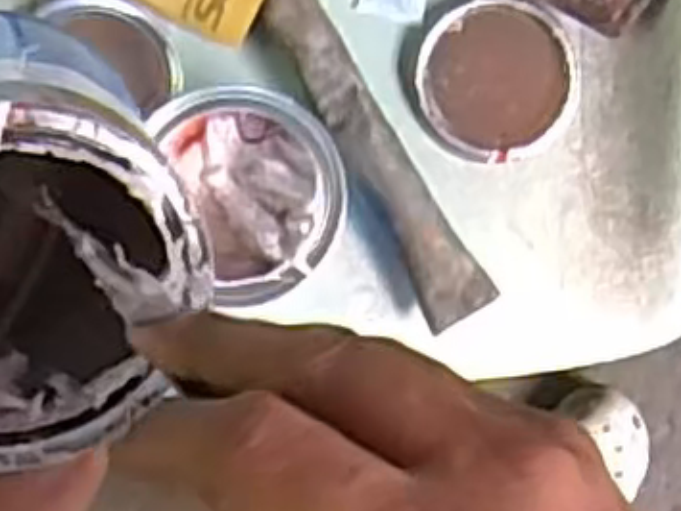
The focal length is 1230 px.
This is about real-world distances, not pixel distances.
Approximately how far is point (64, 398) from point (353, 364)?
13.3 centimetres

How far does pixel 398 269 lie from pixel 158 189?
0.376 metres

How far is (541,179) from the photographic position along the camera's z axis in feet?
2.360

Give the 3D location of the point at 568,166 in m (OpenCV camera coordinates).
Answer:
(0.135, -0.053, 0.718)

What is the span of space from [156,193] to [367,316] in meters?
0.383

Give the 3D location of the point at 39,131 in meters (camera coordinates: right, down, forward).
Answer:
(-0.078, -0.033, 0.330)

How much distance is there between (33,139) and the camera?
33.5cm

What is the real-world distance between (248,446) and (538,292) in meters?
0.503

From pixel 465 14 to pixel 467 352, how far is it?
0.650ft

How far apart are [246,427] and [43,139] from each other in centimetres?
12.6

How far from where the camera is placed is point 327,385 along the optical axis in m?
0.262

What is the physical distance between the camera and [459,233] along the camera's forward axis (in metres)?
0.724

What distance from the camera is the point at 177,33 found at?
0.697 metres

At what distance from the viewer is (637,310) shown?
2.390 feet

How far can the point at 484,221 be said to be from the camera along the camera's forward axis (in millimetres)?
724

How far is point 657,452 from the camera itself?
51.71 inches

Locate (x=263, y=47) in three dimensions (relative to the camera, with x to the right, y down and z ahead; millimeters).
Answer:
(-43, -118, 700)

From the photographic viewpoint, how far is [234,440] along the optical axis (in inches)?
9.67
